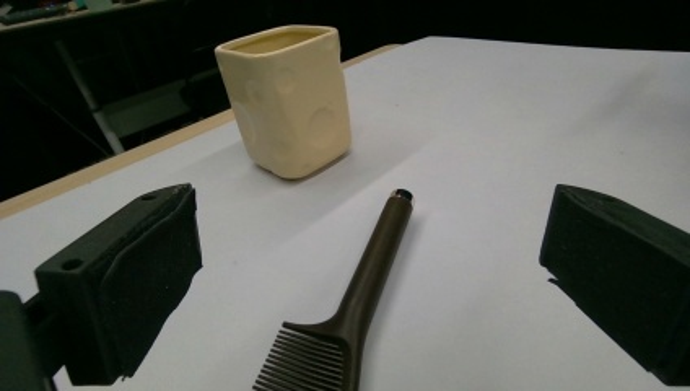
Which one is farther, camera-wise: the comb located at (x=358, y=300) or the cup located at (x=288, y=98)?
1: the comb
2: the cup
2

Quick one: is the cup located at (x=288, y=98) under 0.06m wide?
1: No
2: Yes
1

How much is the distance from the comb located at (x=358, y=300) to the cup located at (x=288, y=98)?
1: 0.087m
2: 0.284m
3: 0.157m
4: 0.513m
3

